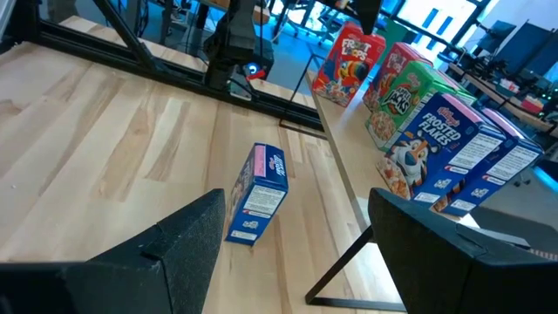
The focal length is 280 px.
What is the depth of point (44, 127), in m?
0.400
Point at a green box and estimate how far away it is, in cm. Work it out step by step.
Location: (419, 82)
Edge pixels: (368, 130), (437, 74)
Apparent size = √((437 − 368)² + (130 − 74)²) = 89 px
Physical size ≈ 12.5 cm
Depth = focal length × physical size / apparent size = 280 × 12.5 / 89 = 39.3 cm
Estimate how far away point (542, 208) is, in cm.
332.4
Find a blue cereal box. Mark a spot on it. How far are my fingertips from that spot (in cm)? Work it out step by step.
Where the fingertips would meet: at (304, 202), depth ≈ 10.9 cm
Blue cereal box: at (448, 139), depth ≈ 29.3 cm
Forward = object depth − fingertip depth = 29.3 − 10.9 = 18.4 cm
Right of the fingertips ≈ 16.9 cm
Down from the fingertips ≈ -3.5 cm
Distance = √(forward² + right² + down²) = √(18.4² + 16.9² + (-3.5)²) = 25.2 cm
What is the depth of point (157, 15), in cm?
244.7
